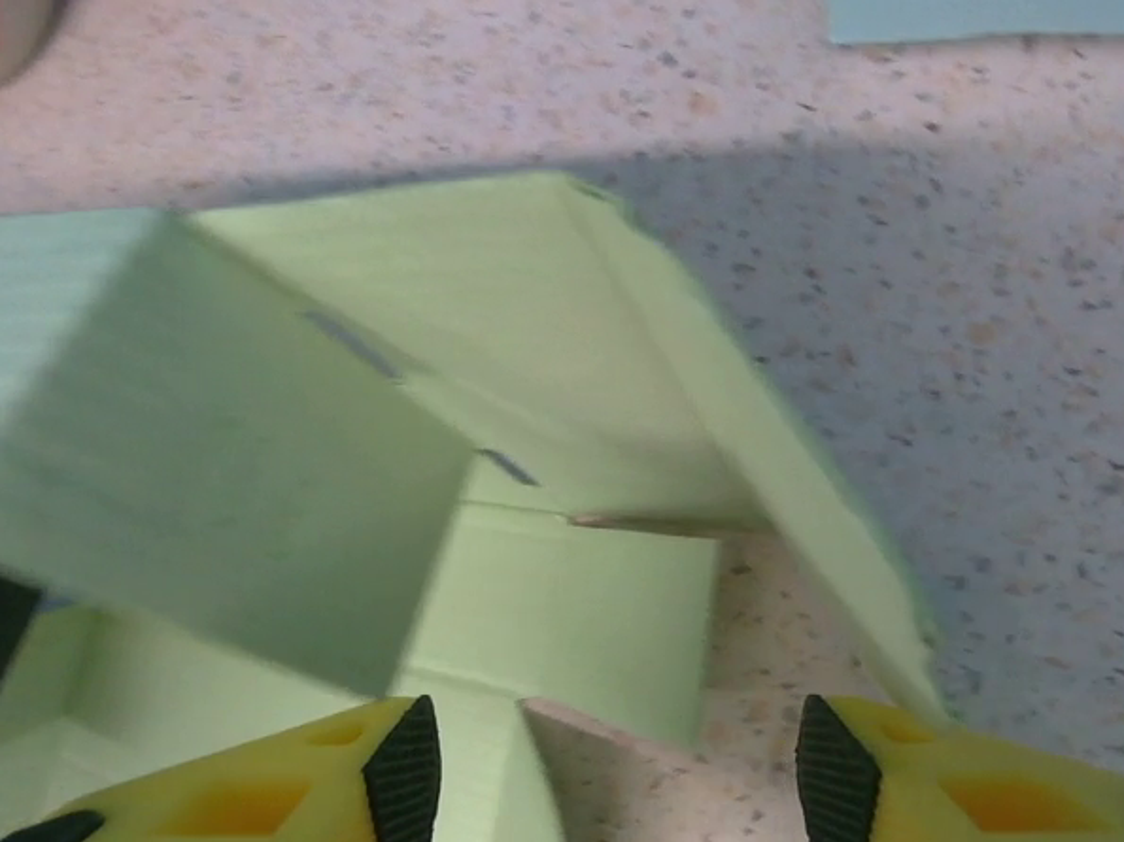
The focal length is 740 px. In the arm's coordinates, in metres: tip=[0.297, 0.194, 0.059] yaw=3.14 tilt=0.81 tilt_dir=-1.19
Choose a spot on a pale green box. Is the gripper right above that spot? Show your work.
Pale green box: at (248, 474)
Spot straight below the gripper: (717, 712)
Error right in the image ≈ -0.028 m
Error up in the image ≈ 0.028 m
Image right, in the arm's axes = (cos(yaw), sin(yaw)) = (cos(3.14), sin(3.14)) = (-1.000, 0.002)
Image up, in the arm's axes = (-sin(yaw), cos(yaw)) = (-0.002, -1.000)
Move = error right × image right + error up × image up = -0.028 × (-1.000, 0.002) + 0.028 × (-0.002, -1.000) = (0.028, -0.028) m
Target = tip + move = (0.297, 0.194) + (0.028, -0.028) = (0.325, 0.166) m
Distance to move = √(0.028² + (-0.028)²) = 0.040 m
Lined up (within 0.02 m)? 0.040 ≥ 0.02, so no
